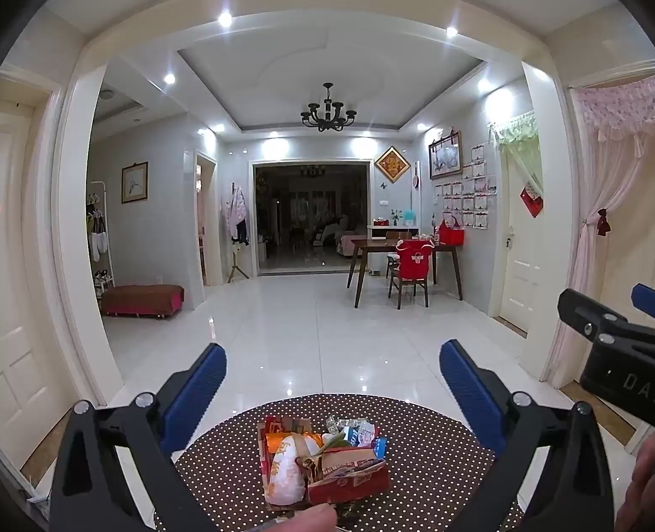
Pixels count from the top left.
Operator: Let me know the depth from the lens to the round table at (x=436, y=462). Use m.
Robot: around 0.32m
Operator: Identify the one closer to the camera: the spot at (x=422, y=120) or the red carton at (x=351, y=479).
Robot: the red carton at (x=351, y=479)
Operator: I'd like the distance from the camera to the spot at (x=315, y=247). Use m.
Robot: around 5.79m
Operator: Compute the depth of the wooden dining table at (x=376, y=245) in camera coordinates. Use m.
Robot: around 3.04m
